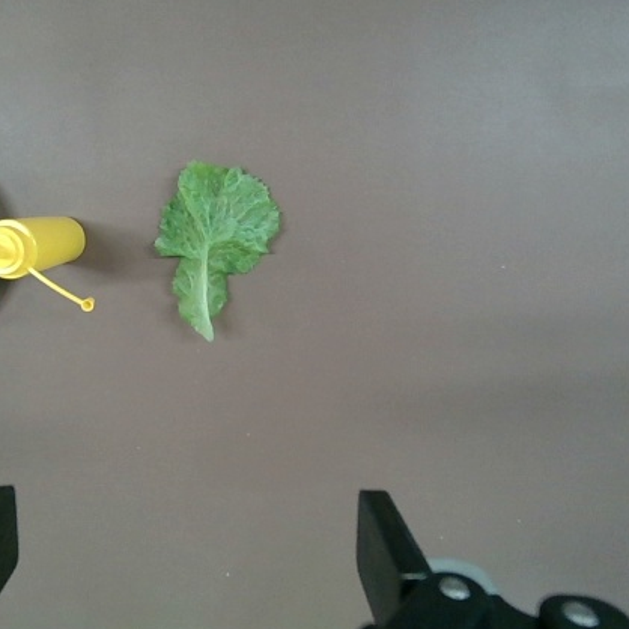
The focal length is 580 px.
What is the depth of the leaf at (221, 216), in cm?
57.6
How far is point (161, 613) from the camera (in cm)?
66.3
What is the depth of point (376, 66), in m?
0.556
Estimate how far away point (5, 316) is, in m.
0.620
